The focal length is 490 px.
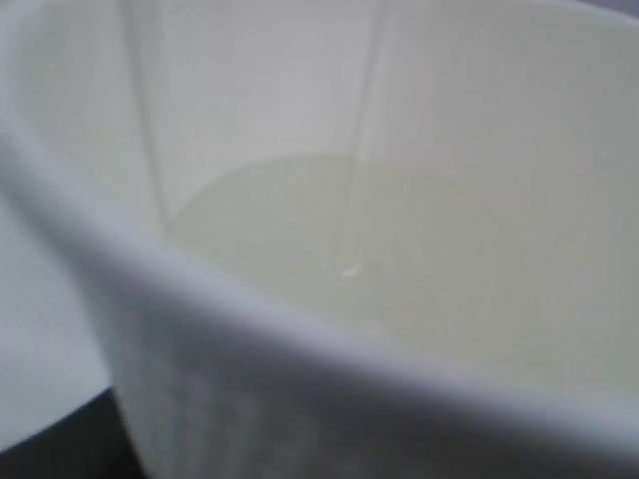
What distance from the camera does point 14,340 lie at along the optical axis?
0.776 ft

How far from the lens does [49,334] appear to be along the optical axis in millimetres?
243

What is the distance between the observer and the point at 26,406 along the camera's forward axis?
0.21 m

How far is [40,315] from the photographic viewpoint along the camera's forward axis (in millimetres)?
251

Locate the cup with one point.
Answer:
(299, 400)

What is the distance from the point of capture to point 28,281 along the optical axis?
269 millimetres

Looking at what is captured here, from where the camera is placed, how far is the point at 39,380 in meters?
0.22

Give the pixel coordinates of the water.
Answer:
(399,269)

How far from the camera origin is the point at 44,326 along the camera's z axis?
0.25m

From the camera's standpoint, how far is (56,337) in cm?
24.2
